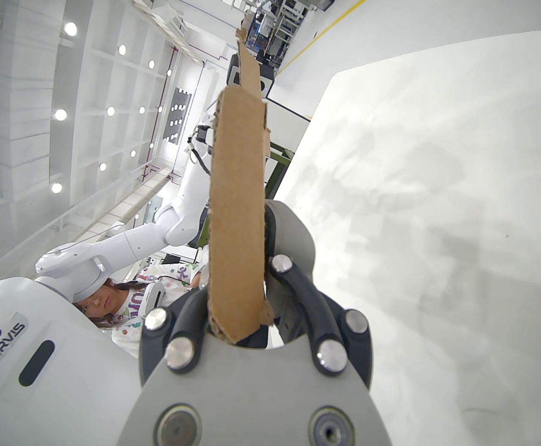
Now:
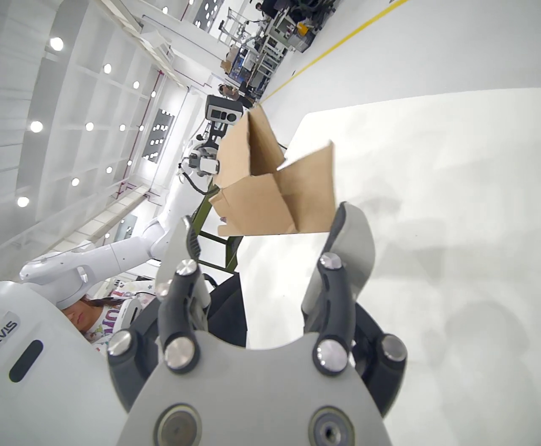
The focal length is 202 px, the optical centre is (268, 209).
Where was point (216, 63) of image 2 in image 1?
[231, 32]
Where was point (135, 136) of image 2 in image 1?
[155, 118]
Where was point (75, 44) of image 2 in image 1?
[88, 27]
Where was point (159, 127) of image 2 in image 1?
[178, 107]
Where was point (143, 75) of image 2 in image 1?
[157, 54]
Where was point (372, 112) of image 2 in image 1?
[427, 61]
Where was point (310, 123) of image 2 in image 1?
[338, 86]
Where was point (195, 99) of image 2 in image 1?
[211, 74]
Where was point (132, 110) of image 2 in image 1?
[149, 91]
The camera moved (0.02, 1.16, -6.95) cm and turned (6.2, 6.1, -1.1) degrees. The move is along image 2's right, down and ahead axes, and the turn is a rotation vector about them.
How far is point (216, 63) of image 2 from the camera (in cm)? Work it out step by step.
In image 1: (231, 32)
Lens distortion: too large to triangulate
Depth by eye: about 451.4 cm
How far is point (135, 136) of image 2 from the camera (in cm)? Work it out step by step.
In image 1: (155, 118)
Lens distortion: small
Corrected for the turn = (155, 118) rotated by (-6.2, -6.1, 1.1) degrees = (132, 136)
Shift in x = 132 - 135 = -3 px, too small to triangulate
Depth by eye: about 606.0 cm
